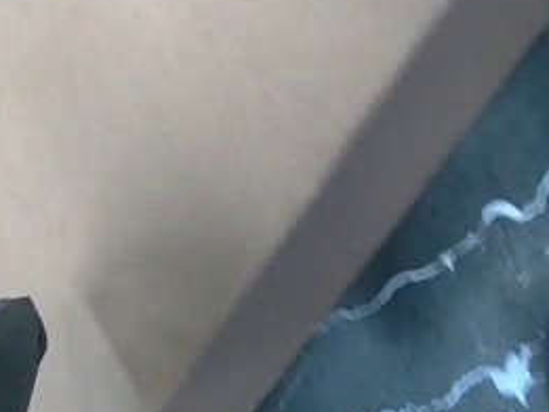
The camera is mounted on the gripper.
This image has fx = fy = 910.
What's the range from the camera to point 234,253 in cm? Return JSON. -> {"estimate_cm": 15.1}
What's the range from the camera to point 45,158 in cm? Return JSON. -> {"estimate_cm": 16.7}
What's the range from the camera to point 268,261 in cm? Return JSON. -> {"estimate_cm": 14.9}
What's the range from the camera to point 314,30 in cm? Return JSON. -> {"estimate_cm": 13.9}
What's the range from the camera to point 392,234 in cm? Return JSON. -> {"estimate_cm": 20.4}
